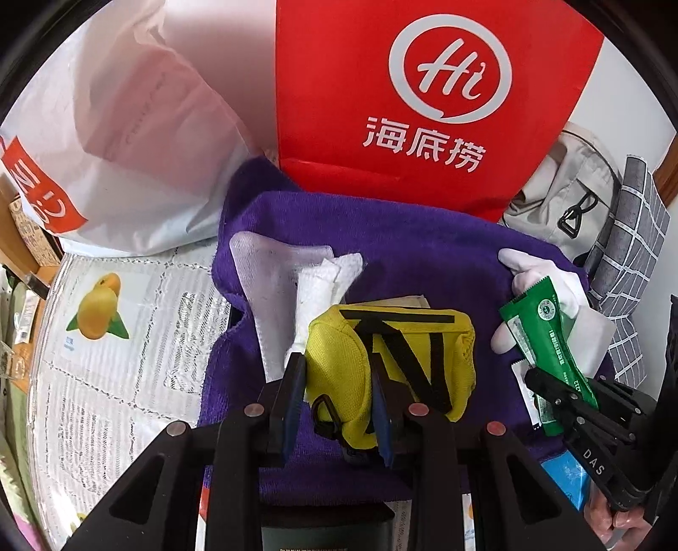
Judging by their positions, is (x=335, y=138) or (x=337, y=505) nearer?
(x=337, y=505)

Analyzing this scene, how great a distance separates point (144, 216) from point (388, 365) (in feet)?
0.60

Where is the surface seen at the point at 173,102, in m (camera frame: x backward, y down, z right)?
(-0.100, -0.114, -0.096)

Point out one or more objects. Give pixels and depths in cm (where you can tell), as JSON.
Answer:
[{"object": "tablecloth", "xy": [106, 339]}, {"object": "purple towel", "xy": [423, 237], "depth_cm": 21.8}, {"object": "white gauze cloth", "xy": [292, 280], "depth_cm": 18.0}, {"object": "white plastic bag", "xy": [127, 139]}]

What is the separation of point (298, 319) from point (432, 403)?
0.308 ft

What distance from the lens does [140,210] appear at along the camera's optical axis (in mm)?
133

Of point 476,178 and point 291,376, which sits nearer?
point 291,376

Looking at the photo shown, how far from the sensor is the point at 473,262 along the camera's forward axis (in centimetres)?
22.7

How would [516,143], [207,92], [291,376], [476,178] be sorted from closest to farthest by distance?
[291,376]
[207,92]
[516,143]
[476,178]

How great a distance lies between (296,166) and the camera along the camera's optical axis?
19.8 centimetres

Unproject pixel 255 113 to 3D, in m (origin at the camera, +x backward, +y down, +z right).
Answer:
(-0.179, -0.158, -0.069)

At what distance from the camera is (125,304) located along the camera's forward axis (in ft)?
0.55

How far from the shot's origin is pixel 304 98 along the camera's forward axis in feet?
0.46

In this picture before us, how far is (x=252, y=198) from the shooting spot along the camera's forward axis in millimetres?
189

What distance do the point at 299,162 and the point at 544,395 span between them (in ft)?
0.87

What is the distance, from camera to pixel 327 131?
0.17 meters

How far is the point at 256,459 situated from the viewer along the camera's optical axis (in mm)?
62

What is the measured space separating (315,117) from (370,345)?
0.16m
